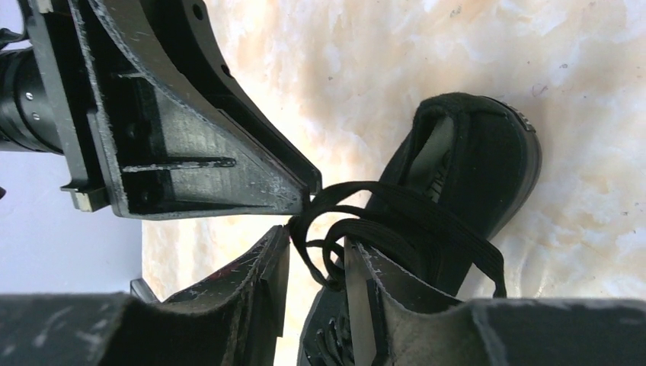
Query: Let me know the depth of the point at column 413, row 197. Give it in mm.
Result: 144 mm
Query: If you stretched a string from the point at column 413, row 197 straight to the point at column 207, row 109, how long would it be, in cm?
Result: 9.6 cm
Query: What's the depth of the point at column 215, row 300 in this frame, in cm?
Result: 6.7 cm
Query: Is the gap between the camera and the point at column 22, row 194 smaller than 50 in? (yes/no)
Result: yes
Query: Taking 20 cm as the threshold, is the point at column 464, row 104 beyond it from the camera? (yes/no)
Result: no
